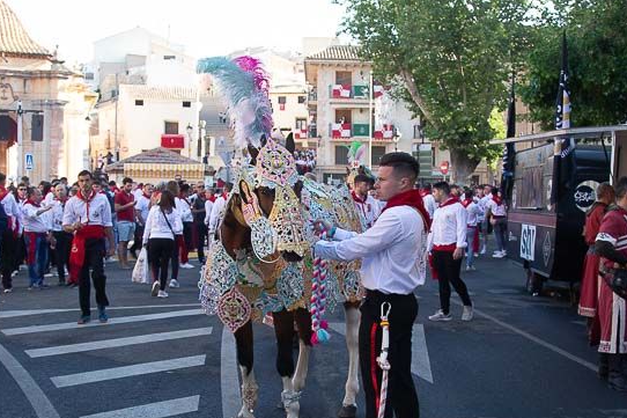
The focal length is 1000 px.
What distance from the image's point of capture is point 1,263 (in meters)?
18.2

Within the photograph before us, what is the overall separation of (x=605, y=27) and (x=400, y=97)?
700 inches

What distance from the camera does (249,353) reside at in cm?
743

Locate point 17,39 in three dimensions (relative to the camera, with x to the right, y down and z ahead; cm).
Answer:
(-1898, -1081, 6417)

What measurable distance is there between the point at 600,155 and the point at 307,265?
1126 centimetres

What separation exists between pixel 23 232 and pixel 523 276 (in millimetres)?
10981

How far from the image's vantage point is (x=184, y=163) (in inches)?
2139

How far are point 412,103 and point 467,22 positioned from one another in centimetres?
564

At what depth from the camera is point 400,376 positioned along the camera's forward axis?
241 inches

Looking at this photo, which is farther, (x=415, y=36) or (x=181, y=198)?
(x=415, y=36)

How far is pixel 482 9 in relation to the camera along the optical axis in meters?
37.2

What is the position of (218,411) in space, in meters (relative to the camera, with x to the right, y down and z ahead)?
(-0.78, 1.65, 8.03)

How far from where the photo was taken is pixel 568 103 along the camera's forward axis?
25.5 metres

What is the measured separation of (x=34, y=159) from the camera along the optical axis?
6100 cm

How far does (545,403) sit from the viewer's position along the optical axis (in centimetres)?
870

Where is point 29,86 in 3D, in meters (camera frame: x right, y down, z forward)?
(-17.51, -7.53, 61.51)

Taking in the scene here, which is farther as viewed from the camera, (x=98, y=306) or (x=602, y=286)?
(x=98, y=306)

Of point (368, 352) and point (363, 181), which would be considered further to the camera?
point (363, 181)

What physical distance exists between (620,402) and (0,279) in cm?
1352

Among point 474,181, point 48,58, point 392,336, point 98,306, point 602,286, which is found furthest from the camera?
point 48,58

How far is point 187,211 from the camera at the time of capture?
79.2ft

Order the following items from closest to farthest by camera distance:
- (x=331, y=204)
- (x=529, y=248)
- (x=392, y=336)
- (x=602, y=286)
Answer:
(x=392, y=336)
(x=331, y=204)
(x=602, y=286)
(x=529, y=248)

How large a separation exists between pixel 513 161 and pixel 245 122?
1555 cm
